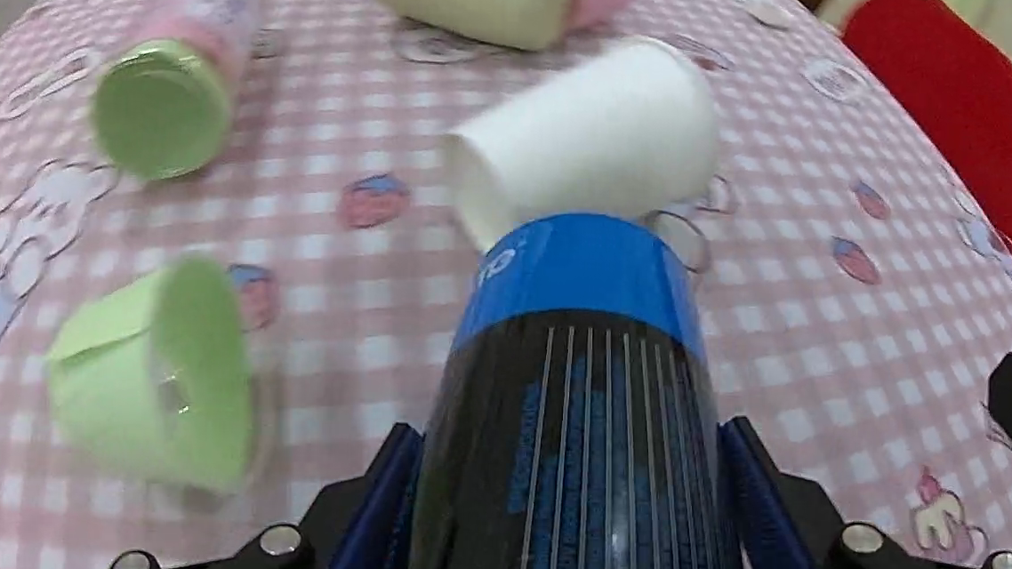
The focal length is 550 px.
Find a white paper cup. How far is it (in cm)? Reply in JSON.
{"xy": [591, 140], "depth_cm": 17.9}
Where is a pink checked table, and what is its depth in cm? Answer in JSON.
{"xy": [831, 335], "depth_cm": 22.3}
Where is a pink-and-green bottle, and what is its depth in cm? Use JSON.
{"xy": [180, 86], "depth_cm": 16.6}
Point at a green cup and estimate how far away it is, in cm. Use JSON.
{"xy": [153, 380], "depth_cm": 9.6}
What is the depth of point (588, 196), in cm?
18.4
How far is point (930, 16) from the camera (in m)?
0.519
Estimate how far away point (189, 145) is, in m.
0.186
